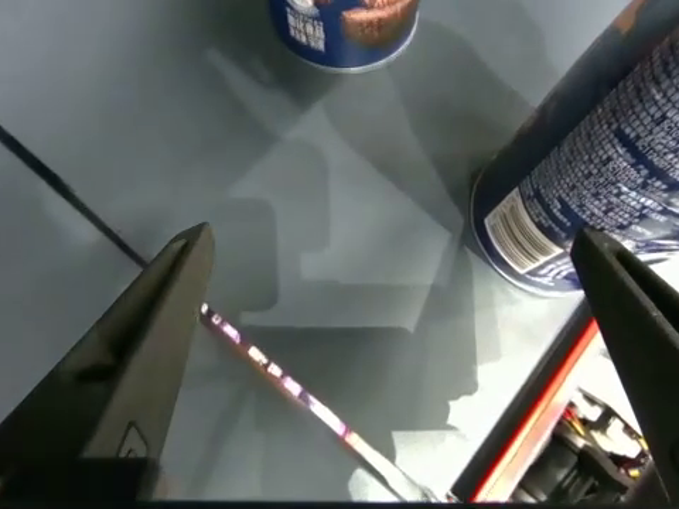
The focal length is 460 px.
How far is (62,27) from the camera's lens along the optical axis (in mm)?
204

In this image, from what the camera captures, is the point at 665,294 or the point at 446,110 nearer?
the point at 665,294

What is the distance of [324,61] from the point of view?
199mm

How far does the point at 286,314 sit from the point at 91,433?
0.345ft

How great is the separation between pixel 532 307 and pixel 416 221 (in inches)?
2.18

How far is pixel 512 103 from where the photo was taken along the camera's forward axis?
0.198 metres

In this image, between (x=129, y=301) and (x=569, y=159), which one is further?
(x=569, y=159)

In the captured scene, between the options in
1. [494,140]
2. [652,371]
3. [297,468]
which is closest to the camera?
[652,371]

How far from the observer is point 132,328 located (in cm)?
9.1

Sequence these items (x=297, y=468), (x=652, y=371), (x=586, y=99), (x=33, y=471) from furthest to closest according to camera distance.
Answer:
(x=297, y=468)
(x=586, y=99)
(x=652, y=371)
(x=33, y=471)

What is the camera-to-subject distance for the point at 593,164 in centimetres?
11.4

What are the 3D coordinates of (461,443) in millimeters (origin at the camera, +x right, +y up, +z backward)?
(43, -67, -162)

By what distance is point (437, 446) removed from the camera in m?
0.161

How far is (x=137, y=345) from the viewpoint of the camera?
0.278 feet

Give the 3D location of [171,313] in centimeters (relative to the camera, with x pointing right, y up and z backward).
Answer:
(-3.5, -1.2, -9.8)

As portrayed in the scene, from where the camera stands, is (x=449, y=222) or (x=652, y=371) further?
(x=449, y=222)

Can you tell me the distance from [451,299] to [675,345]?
0.096m

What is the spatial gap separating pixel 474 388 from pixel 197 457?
10.0 cm

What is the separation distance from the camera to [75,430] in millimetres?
69

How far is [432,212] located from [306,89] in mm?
75

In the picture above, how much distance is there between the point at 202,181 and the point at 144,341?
0.365ft

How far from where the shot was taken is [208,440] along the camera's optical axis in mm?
161

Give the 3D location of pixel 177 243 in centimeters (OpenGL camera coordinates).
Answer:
(-3.8, 0.2, -11.2)
